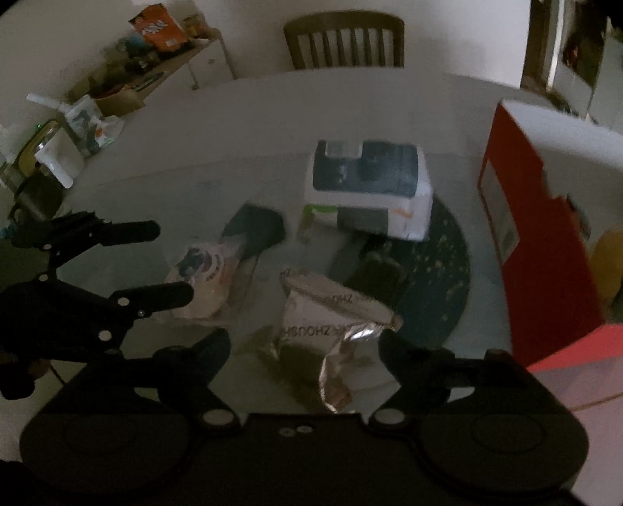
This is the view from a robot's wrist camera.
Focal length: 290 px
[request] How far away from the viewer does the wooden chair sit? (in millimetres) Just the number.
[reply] 783
